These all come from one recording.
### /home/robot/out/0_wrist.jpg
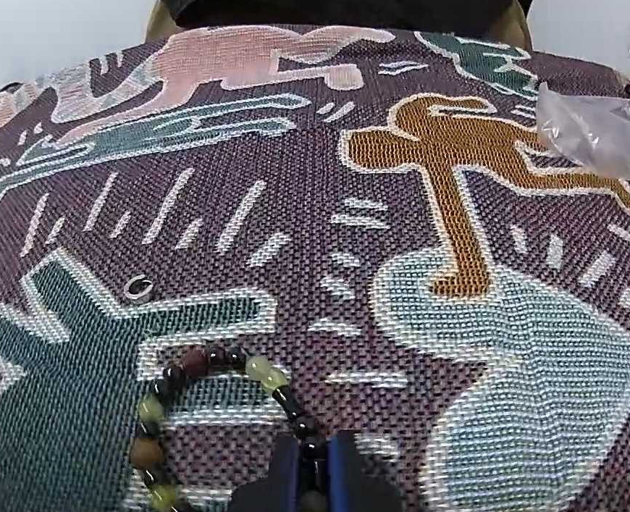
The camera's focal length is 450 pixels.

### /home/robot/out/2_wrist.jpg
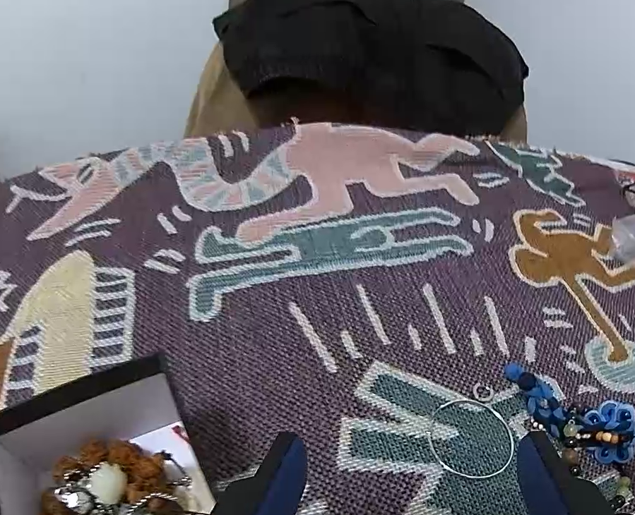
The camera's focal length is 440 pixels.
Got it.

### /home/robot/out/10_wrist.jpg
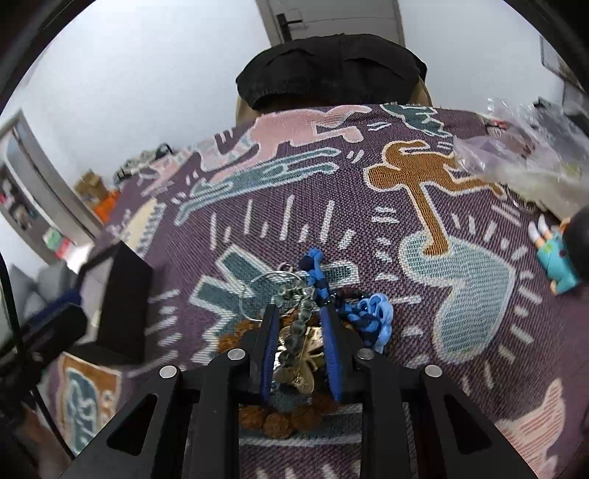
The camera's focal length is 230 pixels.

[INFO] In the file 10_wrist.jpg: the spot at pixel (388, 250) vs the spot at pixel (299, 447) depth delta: 7.0 cm
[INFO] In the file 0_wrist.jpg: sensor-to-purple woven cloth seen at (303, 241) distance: 18.7 cm
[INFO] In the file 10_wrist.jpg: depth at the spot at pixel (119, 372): 15.9 cm
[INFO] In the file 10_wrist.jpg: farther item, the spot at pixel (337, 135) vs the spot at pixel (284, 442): the spot at pixel (337, 135)
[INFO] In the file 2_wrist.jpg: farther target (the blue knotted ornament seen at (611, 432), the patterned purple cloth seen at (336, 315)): the patterned purple cloth
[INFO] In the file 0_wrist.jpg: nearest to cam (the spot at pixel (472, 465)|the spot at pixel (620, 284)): the spot at pixel (472, 465)
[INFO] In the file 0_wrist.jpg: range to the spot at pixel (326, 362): 14.3 cm
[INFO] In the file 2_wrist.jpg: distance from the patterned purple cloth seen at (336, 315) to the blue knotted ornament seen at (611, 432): 18.3 cm
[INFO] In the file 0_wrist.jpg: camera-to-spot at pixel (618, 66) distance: 82.7 cm
